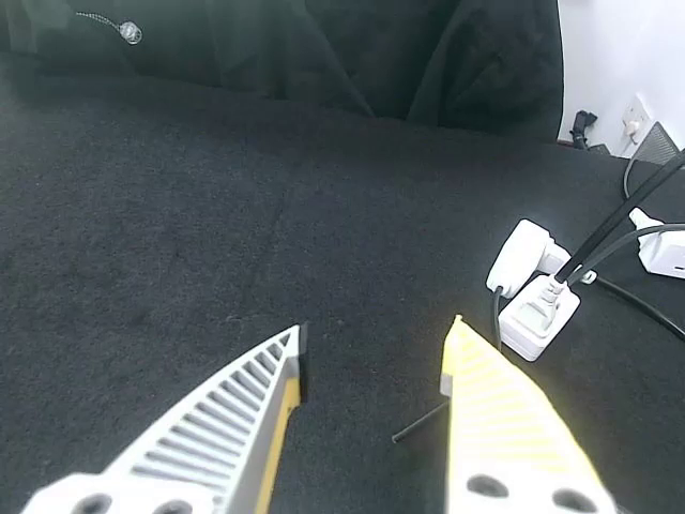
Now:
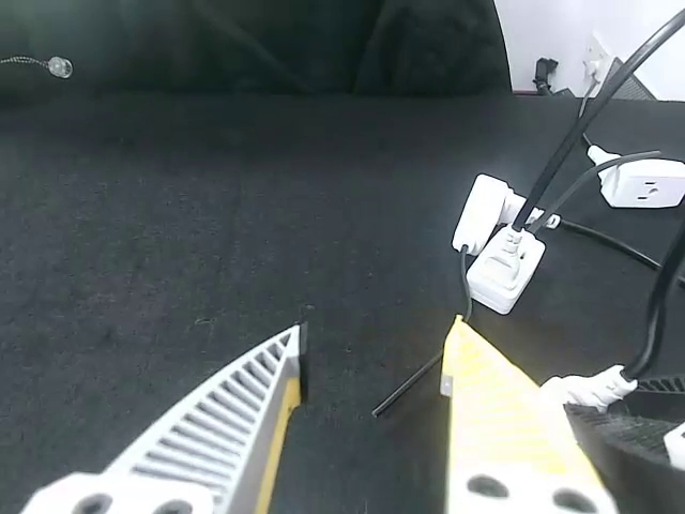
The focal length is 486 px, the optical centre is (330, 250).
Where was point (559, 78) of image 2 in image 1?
[596, 133]
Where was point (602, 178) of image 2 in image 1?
[641, 242]
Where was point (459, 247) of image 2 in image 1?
[494, 288]
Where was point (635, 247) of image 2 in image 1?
[666, 316]
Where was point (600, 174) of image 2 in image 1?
[641, 238]
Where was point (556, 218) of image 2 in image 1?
[592, 275]
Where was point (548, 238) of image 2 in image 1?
[582, 292]
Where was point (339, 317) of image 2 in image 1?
[367, 337]
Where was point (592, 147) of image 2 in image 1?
[635, 209]
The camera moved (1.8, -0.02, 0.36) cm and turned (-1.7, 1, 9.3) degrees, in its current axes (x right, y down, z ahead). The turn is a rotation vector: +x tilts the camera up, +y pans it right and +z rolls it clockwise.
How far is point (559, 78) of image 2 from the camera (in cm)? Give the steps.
Match in image 1: (596, 133)
Lens distortion: small
Corrected for the turn = (596, 133) rotated by (1.7, -1, -9.3) degrees = (564, 78)
Parallax in x = 564 - 559 = 5 px, too small to triangulate
Depth: about 133.4 cm
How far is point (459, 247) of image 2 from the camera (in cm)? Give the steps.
Match in image 1: (494, 288)
Lens distortion: small
Corrected for the turn = (494, 288) rotated by (1.7, -1, -9.3) degrees = (487, 247)
Parallax in x = 487 - 459 = 28 px
Pixels from centre = 487 - 330 = 157 px
Depth = (focal length * move right - pixels from centre * move ahead) / parallax = (486 * 1.8 - 157 * 0.36) / 28 = (874.8 - 56.52) / 28 = 818.28 / 28 = 29.2 cm
